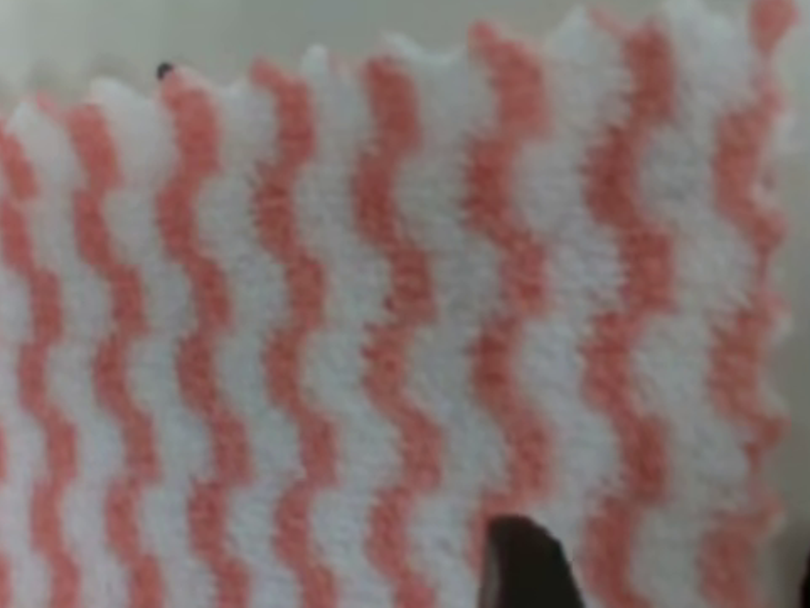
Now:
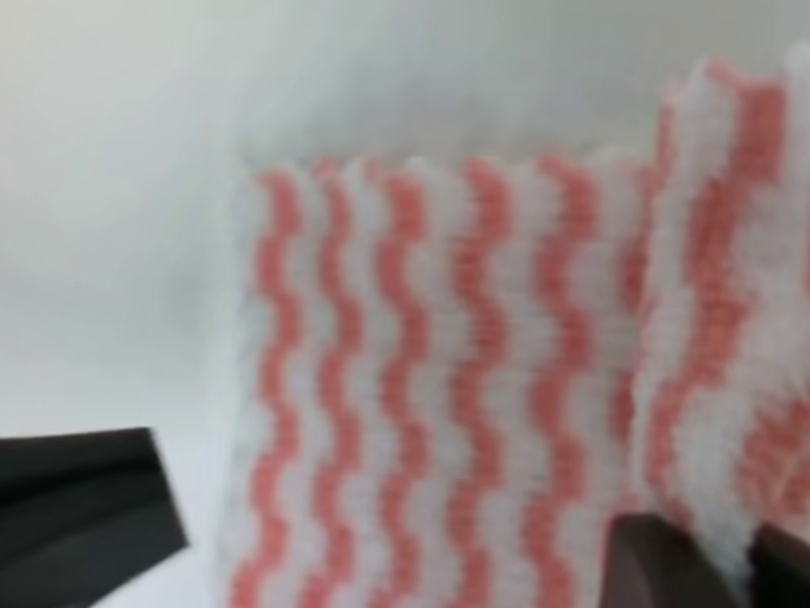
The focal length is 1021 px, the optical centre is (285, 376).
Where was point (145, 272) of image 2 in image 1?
out of view
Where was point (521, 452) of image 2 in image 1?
out of view
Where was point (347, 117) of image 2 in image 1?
out of view
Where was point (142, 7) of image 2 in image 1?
out of view
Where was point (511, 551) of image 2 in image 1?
out of view
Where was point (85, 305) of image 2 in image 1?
out of view
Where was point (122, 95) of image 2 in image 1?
out of view
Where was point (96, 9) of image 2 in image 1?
out of view
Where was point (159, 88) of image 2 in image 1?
out of view
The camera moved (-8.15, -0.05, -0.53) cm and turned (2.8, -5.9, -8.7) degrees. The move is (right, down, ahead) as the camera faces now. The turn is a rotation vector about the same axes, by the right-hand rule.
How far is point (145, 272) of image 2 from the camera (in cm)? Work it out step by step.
Match in image 1: out of view, so can't triangulate
Estimated depth ≈ 22.6 cm
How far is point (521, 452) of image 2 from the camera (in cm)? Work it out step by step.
Match in image 1: out of view, so can't triangulate
Estimated depth ≈ 18.1 cm
